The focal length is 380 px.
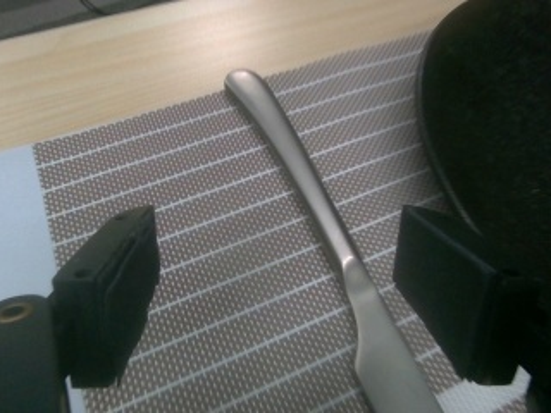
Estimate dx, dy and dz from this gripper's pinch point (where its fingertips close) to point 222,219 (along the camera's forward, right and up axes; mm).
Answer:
(35, -20, 2)

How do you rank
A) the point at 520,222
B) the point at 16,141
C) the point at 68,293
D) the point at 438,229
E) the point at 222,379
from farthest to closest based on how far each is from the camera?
the point at 16,141 > the point at 520,222 > the point at 222,379 > the point at 438,229 > the point at 68,293

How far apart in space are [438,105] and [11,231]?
0.583 ft

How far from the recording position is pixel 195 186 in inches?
6.05

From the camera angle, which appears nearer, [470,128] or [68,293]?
[68,293]

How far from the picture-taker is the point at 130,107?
0.640 ft

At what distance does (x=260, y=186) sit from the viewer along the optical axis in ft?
0.516

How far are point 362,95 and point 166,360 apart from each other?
14.6 centimetres

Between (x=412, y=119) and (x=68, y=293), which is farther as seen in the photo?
(x=412, y=119)

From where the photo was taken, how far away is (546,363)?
0.067 metres

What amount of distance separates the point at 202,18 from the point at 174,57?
0.038 meters

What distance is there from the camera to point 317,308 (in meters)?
0.137

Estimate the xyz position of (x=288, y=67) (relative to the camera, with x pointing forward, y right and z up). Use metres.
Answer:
(0.218, 0.007, 0.080)

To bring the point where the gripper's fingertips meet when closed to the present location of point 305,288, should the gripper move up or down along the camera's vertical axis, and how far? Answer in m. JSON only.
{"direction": "down", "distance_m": 0.023}

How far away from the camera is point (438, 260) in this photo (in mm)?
88

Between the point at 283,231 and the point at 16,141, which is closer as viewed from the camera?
the point at 283,231

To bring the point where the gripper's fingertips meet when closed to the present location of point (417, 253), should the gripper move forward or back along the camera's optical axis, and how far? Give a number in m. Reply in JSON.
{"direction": "back", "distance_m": 0.018}

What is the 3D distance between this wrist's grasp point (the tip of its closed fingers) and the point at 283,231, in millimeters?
36

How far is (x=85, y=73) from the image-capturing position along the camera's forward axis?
203mm

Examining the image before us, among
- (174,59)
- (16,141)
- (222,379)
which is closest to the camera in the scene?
(222,379)

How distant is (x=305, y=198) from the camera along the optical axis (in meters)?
0.155

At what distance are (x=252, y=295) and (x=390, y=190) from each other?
74mm

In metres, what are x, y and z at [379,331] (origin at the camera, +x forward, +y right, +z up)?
(0.135, 0.036, -0.044)

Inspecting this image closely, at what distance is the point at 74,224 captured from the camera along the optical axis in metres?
0.140

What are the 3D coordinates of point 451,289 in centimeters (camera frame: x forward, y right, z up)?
(8.3, 3.7, -1.8)

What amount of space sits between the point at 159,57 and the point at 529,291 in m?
0.209

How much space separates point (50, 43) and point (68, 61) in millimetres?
19
